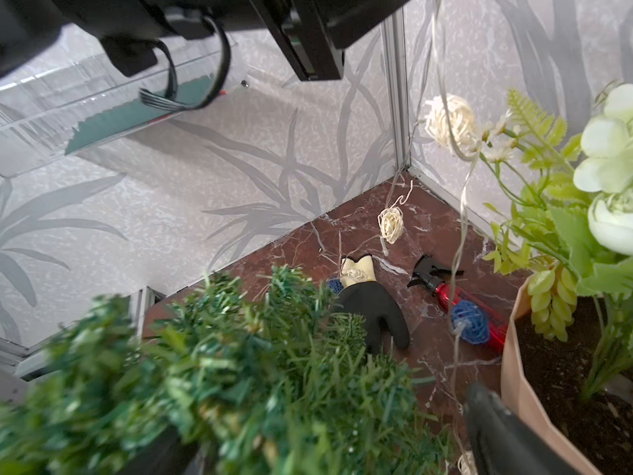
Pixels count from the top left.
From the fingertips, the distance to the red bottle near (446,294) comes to 365 millimeters.
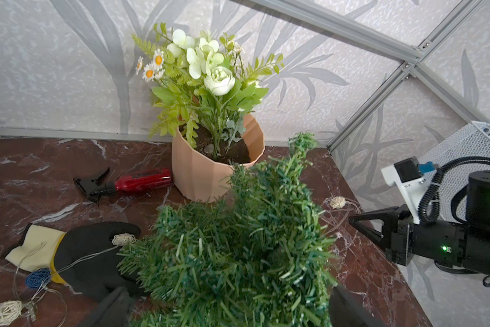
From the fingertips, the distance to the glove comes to 408 millimeters.
